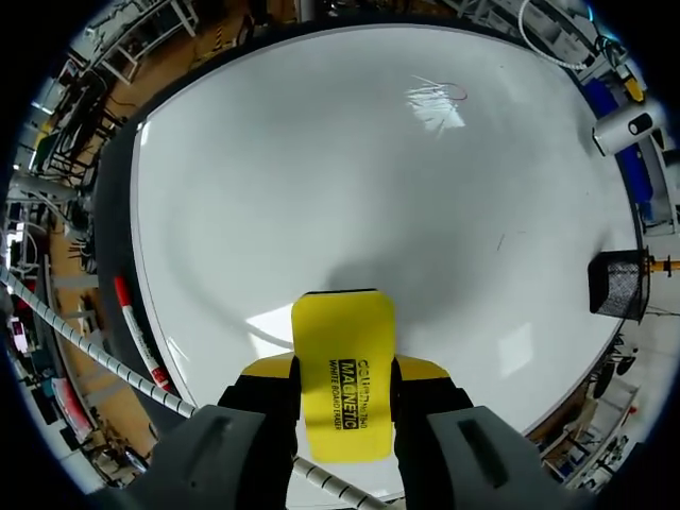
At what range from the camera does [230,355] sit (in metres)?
0.160

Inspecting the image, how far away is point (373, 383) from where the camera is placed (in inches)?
3.46

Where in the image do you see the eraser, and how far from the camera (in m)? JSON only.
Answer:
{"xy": [342, 340], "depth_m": 0.093}

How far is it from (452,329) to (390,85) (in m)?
0.231

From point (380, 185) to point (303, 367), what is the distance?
0.447 feet

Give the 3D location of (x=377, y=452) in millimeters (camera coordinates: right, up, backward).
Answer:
(16, -99, -83)

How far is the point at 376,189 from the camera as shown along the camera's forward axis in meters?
0.164

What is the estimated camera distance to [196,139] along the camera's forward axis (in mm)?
168

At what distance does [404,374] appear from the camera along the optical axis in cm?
7.9

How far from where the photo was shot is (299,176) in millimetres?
165

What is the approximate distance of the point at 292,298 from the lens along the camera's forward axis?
0.531 feet

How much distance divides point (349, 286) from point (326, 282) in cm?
1.6

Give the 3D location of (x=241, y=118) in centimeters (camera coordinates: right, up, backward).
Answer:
(-10.0, 13.7, -16.8)

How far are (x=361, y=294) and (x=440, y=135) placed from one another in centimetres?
16.3

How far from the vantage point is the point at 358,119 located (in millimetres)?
166
